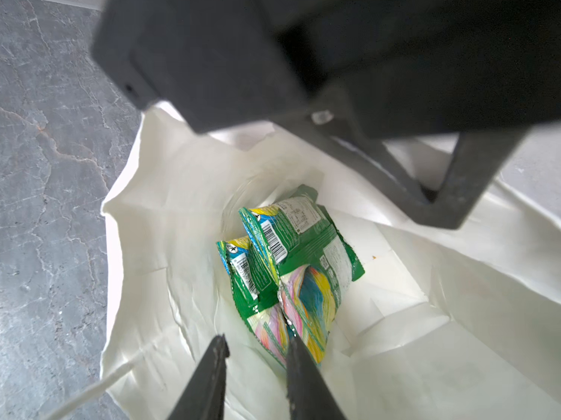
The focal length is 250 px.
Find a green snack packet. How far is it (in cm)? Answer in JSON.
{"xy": [257, 305], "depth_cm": 20.5}
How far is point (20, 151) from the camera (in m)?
0.269
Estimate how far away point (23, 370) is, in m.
0.201
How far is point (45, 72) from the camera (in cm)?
32.2
